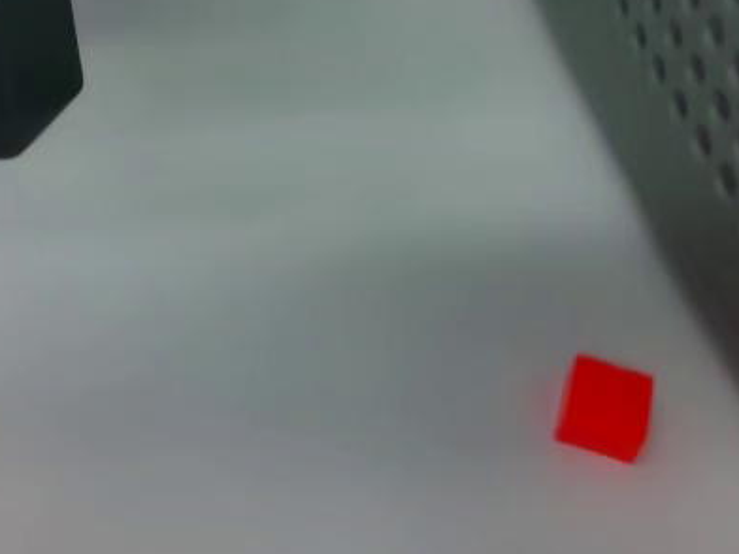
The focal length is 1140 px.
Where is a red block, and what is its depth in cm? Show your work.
Location: (607, 398)
Edge pixels: (593, 450), (620, 368)
Size in the image = √((620 - 593)² + (450 - 368)²) = 86 px
True size ≈ 1.7 cm
Distance = focal length · true size / size in the image = 1140 · 1.7 / 86 = 22.5 cm
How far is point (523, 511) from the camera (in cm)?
21.7
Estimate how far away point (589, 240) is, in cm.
25.8
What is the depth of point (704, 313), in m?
0.24
